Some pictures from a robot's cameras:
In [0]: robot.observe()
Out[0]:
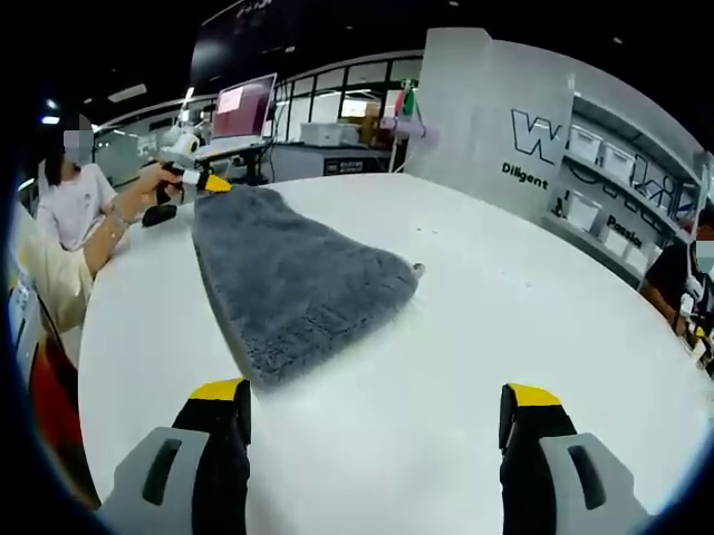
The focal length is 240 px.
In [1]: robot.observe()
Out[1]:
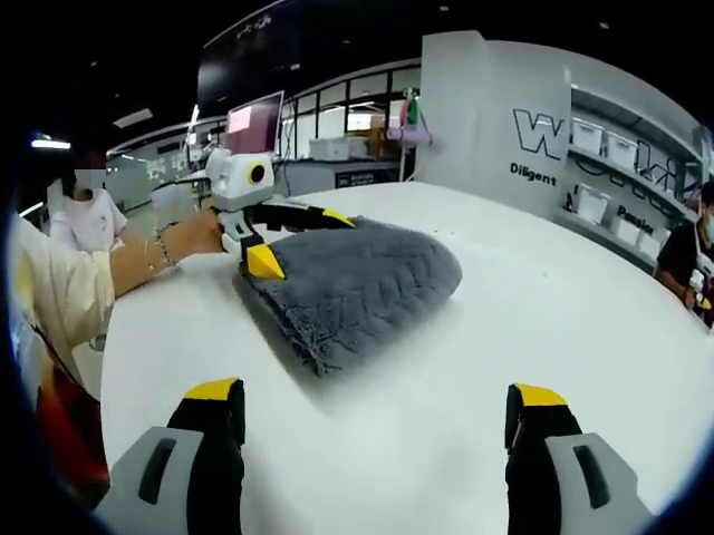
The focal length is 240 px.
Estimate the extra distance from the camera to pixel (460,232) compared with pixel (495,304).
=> About 21 centimetres.
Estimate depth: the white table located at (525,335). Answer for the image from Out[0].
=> About 24 centimetres.
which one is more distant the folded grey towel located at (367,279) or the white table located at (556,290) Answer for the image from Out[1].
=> The white table.
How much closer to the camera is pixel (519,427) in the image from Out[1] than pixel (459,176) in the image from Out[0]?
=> 225 centimetres.
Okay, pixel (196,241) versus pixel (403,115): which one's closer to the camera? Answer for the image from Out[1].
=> Pixel (196,241).
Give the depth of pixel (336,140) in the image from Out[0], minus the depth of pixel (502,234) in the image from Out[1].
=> 156 centimetres.
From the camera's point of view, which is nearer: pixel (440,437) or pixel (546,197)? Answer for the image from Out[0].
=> Pixel (440,437).
